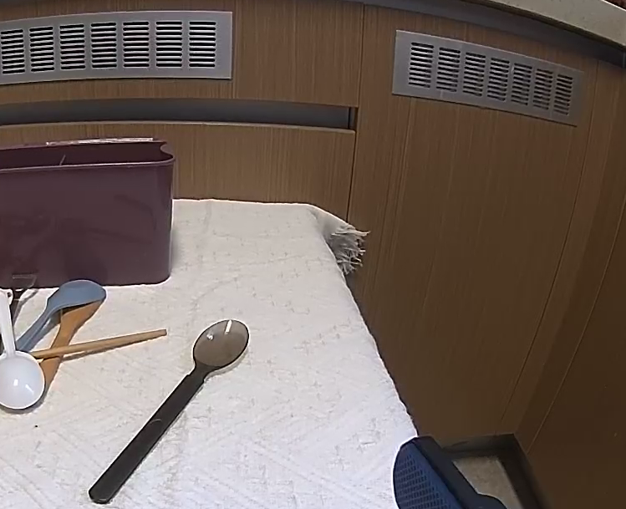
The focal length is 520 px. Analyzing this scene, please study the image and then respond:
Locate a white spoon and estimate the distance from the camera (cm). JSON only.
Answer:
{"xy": [15, 375], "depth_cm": 25.8}

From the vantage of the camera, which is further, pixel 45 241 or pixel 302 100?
pixel 302 100

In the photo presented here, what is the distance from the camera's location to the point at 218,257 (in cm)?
47.0

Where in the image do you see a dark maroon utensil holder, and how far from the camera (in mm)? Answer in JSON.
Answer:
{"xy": [63, 216], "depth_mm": 360}

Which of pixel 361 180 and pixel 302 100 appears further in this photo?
pixel 361 180

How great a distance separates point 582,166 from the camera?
0.687 m

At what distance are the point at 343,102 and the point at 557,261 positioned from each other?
420 mm

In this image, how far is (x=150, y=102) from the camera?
562mm

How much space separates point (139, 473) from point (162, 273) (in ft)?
0.683

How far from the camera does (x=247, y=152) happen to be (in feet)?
1.976

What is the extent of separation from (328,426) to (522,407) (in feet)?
2.361

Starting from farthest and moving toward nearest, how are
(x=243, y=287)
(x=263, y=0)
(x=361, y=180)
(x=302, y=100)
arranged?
(x=361, y=180) > (x=302, y=100) > (x=263, y=0) > (x=243, y=287)

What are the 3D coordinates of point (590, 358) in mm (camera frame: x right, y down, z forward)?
(453, 149, 726)

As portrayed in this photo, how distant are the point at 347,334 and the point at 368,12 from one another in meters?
0.387

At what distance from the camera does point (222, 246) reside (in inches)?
19.41

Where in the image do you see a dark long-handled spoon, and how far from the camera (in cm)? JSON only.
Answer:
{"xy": [172, 404], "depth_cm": 27.6}

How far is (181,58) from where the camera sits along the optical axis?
0.543m

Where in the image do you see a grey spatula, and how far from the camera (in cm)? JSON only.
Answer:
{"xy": [77, 292], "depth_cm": 35.4}

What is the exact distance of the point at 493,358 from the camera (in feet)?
2.633

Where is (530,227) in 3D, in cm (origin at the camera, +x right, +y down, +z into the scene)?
(32.3, -4.2, 71.1)

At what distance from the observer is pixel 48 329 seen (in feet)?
1.079
